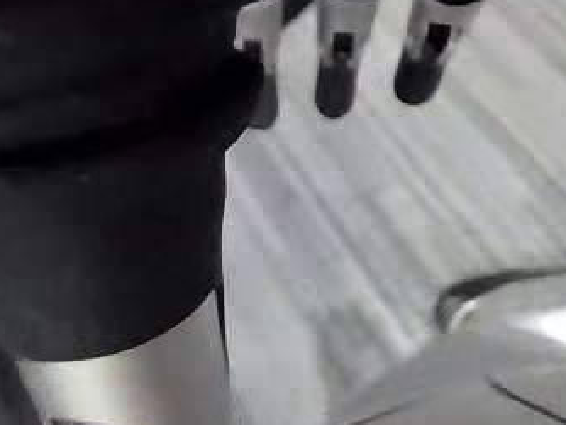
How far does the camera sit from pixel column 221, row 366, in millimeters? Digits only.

90

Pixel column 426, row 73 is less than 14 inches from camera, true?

Yes.

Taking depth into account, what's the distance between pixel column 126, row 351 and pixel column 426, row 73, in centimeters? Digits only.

13.3

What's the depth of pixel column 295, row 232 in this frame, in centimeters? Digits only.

61.9

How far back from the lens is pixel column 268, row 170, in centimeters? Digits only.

64.7

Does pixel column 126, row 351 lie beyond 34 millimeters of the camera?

Yes.

